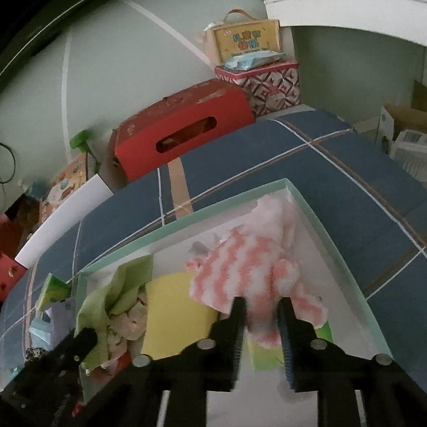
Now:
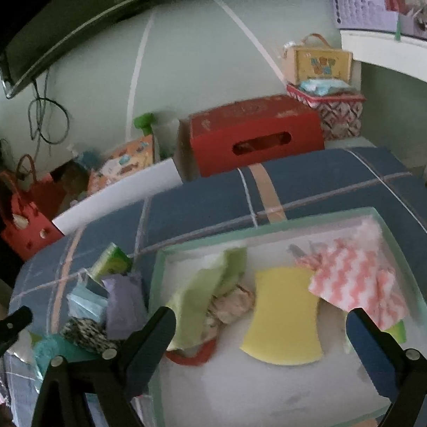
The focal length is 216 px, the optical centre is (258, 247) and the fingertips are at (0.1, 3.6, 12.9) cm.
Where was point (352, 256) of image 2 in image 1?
[239, 245]
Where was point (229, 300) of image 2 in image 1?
[130, 316]
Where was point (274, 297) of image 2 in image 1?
[162, 309]
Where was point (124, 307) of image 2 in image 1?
[61, 333]
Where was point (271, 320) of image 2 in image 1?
[161, 335]
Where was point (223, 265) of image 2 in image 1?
[114, 281]
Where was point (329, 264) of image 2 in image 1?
[211, 259]
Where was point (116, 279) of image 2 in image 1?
[54, 307]
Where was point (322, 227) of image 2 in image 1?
[229, 214]
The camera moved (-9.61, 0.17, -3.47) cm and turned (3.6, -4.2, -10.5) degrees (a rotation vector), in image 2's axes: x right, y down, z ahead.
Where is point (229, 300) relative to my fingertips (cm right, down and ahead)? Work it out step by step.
Same point in image 1: (130, 316)
Lens distortion: too large to triangulate
Depth ≈ 21.4 cm
Right of the camera ≈ -2.9 cm
Down from the camera ≈ 5.4 cm
Offset = (right, down, depth) − fingertips = (-2.9, 5.4, 21.4) − (0.1, 3.6, 12.9) = (-3.0, 1.8, 8.5) cm
Would the fingertips close on that exact spot? no
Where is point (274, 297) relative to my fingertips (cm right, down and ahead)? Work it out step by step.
Same point in image 1: (162, 309)
Lens distortion: too large to triangulate
Depth ≈ 20.8 cm
Right of the camera ≈ 1.5 cm
Down from the camera ≈ 5.0 cm
Offset = (right, down, depth) − fingertips = (1.5, 5.0, 20.8) − (0.1, 3.6, 12.9) = (1.4, 1.4, 7.9) cm
Would the fingertips close on that exact spot? no
